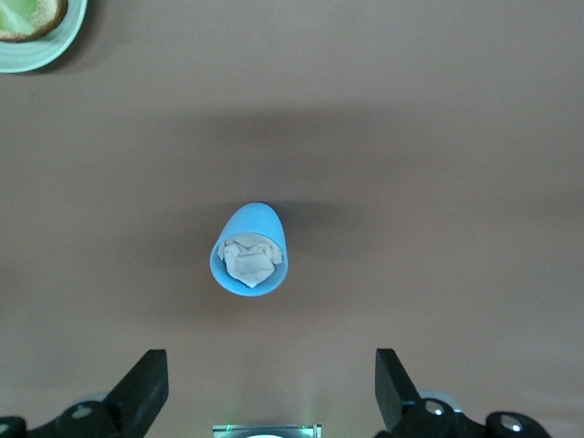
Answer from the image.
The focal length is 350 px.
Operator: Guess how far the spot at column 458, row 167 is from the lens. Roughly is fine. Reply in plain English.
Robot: About 43 cm.
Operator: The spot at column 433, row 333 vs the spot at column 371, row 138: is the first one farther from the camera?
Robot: Yes
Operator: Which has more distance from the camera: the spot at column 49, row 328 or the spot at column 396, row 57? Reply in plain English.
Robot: Looks like the spot at column 49, row 328.
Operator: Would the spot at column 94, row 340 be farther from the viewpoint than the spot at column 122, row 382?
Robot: Yes
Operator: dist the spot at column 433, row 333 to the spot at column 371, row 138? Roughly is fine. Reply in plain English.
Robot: My estimate is 32 cm.
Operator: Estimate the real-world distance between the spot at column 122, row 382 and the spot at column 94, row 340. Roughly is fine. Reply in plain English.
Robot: It comes to 49 cm.
